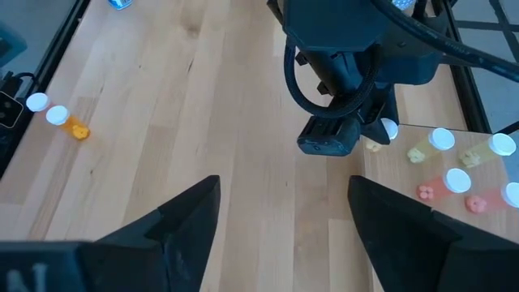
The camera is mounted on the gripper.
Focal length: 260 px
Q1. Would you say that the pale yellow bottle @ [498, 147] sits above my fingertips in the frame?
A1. yes

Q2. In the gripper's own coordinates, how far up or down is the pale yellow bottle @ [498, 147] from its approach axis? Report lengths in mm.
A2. 54 down

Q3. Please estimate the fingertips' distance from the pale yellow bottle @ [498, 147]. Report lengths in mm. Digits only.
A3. 337

